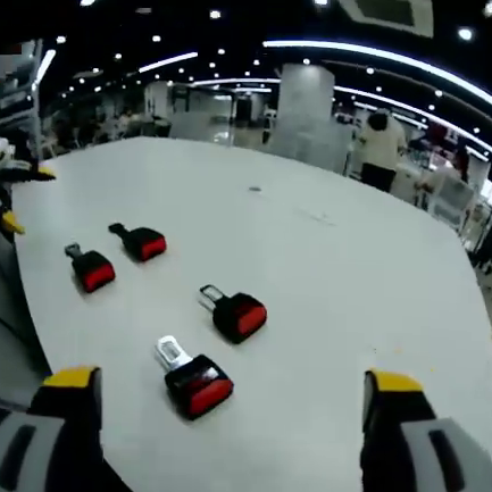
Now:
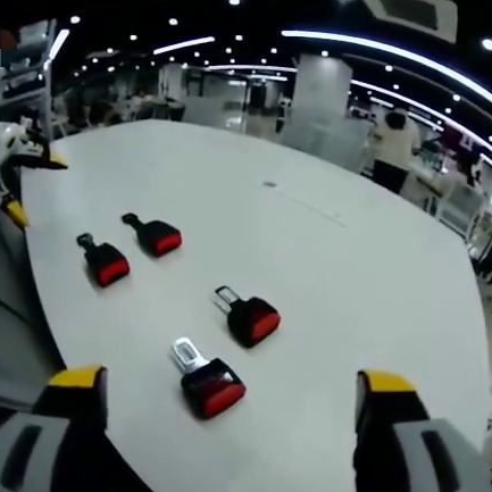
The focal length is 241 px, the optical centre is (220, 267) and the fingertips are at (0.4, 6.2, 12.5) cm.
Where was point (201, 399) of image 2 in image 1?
[186, 397]
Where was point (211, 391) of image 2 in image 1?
[196, 388]
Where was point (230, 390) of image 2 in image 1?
[216, 386]
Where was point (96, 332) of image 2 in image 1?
[82, 336]
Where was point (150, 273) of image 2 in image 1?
[136, 277]
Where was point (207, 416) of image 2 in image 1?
[193, 414]
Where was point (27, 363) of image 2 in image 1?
[14, 365]
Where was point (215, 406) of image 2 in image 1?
[201, 403]
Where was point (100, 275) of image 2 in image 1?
[86, 282]
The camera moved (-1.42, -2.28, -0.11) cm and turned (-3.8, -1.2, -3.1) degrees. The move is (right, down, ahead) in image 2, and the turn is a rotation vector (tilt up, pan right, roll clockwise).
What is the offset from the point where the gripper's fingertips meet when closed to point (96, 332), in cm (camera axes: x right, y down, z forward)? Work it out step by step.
Match in image 1: (82, 336)
Lens distortion: large, but it mostly cancels out here
Corrected for the turn = (82, 336) rotated by (3.8, 1.2, 3.1) degrees = (88, 311)
Disparity in y = 311 - 332 = -21 px
Pixels from centre = 311 - 267 = 44 px
Depth = (focal length * move down - pixels from centre * move ahead) / disparity = (241 * (-2.28) - 44 * (-0.11)) / (-21) = (-549.48 - (-4.84)) / (-21) = -544.64 / (-21) = 25.9 cm
Right of the camera ~ -15.2 cm
Down from the camera ~ 7.9 cm
Offset = (right, down, depth) - fingertips = (-15.2, 7.9, 25.9) - (0.4, 6.2, 12.5) = (-15.6, 1.7, 13.4) cm
Between the fingers? no
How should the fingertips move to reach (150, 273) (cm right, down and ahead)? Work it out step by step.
Match in image 1: (136, 277)
Lens distortion: small
Corrected for the turn = (136, 277) rotated by (3.8, 1.2, 3.1) degrees = (142, 257)
Disparity in y = 257 - 273 = -16 px
Pixels from centre = 257 - 267 = -10 px
Depth = (focal length * move down - pixels from centre * move ahead) / disparity = (241 * (-2.28) - (-10) * (-0.11)) / (-16) = (-549.48 - 1.1) / (-16) = -550.58 / (-16) = 34.4 cm
Right of the camera ~ -10.3 cm
Down from the camera ~ 0.8 cm
Offset = (right, down, depth) - fingertips = (-10.3, 0.8, 34.4) - (0.4, 6.2, 12.5) = (-10.7, -5.4, 21.9) cm
Between the fingers? no
